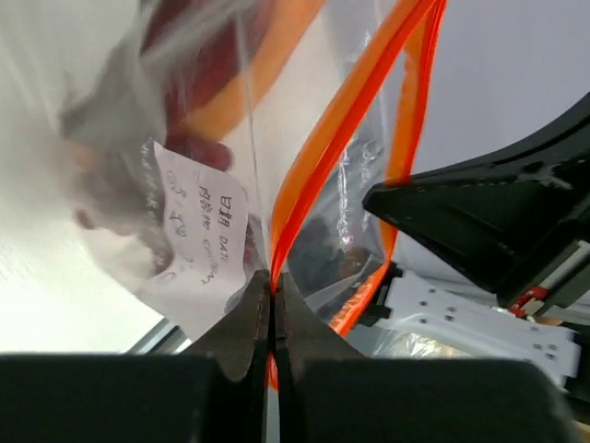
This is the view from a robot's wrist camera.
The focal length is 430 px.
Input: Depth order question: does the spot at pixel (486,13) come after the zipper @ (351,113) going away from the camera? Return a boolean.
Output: True
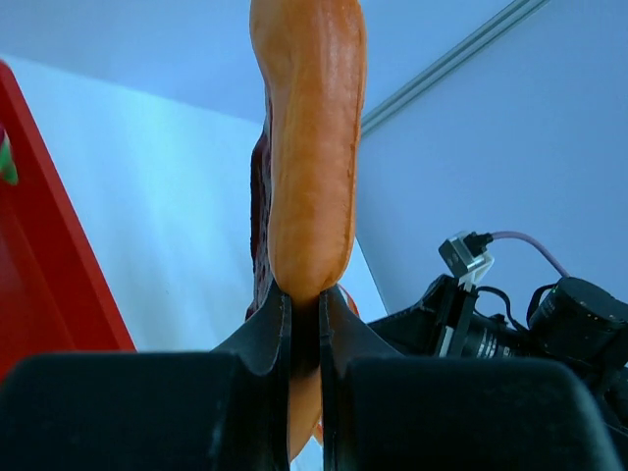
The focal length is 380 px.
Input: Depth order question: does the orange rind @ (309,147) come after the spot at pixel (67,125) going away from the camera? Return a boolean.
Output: False
